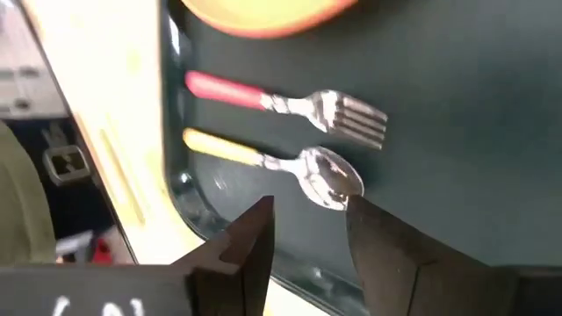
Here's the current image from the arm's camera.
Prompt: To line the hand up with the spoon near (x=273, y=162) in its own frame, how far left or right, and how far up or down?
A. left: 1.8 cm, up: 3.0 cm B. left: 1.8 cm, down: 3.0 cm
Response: B

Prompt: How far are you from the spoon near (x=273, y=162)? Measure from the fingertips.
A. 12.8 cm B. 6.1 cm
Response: A

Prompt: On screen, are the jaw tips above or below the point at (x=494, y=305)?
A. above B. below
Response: A

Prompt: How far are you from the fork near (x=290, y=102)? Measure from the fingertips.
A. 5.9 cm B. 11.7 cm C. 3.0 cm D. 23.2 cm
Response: B

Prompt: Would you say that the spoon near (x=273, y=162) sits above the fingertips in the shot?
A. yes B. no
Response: A

